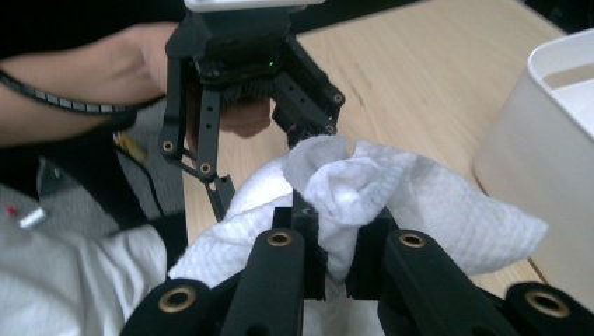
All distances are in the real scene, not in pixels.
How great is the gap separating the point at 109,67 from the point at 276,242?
26.8 centimetres

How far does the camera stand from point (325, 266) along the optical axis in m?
0.081

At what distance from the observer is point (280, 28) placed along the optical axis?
0.165 metres

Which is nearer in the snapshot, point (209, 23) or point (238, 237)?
point (238, 237)

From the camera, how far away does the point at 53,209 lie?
119.3cm

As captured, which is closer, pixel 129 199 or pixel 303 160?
pixel 303 160

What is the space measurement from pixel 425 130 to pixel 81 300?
0.448 m

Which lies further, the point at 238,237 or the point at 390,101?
the point at 390,101

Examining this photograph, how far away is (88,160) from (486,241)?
50.6cm

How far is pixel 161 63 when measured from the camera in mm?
229

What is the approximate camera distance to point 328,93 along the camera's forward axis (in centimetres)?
19.0

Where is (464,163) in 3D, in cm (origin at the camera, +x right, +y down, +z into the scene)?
(20.0, -0.7, 35.9)

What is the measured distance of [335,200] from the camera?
7.6 centimetres

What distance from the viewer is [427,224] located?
0.321 ft

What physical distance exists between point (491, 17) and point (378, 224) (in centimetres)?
58.7

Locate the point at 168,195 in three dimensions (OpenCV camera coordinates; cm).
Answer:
(-49.9, 10.4, 118.9)

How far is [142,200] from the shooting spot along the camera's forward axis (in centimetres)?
117.6
